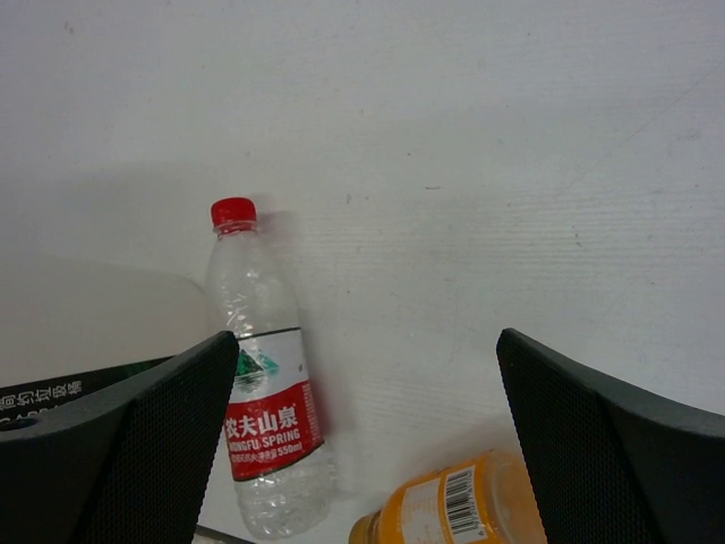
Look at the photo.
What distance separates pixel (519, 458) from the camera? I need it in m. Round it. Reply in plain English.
The camera is separated from pixel (519, 458) by 0.25 m.
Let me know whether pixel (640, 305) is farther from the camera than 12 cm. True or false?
True
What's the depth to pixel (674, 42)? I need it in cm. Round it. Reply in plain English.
Looking through the camera, pixel (674, 42) is about 25 cm away.
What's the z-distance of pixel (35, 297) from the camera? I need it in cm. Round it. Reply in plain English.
The distance from the camera to pixel (35, 297) is 25 cm.
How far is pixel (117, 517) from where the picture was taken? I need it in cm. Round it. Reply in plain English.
In this image, the depth of pixel (117, 517) is roughly 8 cm.
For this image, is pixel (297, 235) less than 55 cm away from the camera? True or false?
True
